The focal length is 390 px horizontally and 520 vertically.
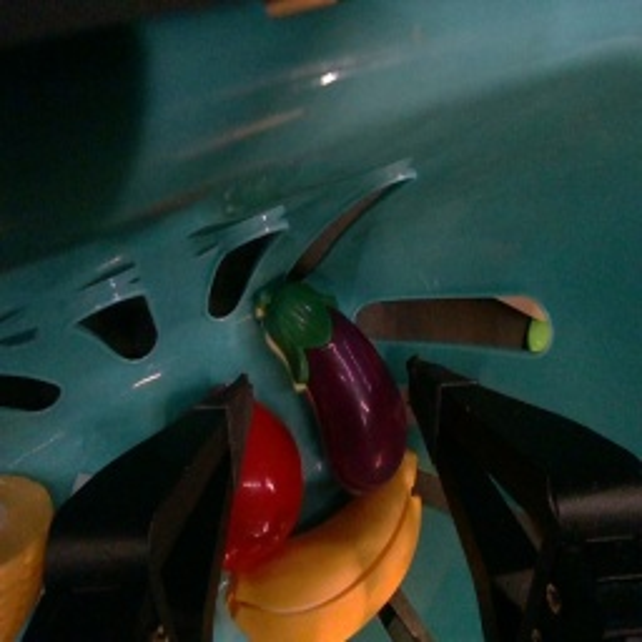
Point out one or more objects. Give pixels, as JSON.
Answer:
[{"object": "red rounded fruit", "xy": [262, 492]}, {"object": "curved yellow banana", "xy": [327, 573]}, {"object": "green cap", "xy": [304, 317]}]

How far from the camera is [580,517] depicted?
7.1 centimetres

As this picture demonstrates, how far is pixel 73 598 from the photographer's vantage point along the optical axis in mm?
68

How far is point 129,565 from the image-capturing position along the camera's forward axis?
68 millimetres
